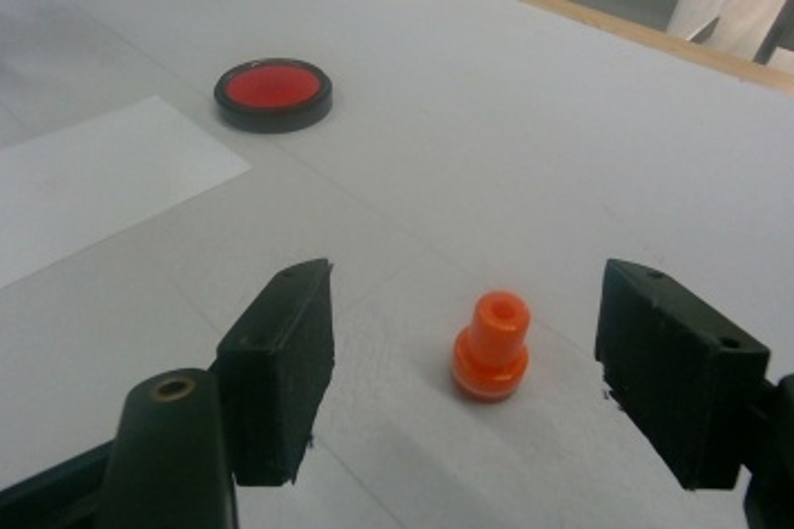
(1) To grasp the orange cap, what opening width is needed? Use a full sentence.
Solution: The real-world width of the orange cap is close to 24mm.
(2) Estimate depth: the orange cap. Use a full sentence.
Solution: Relative to the camera, the orange cap sits at a depth of 156mm.
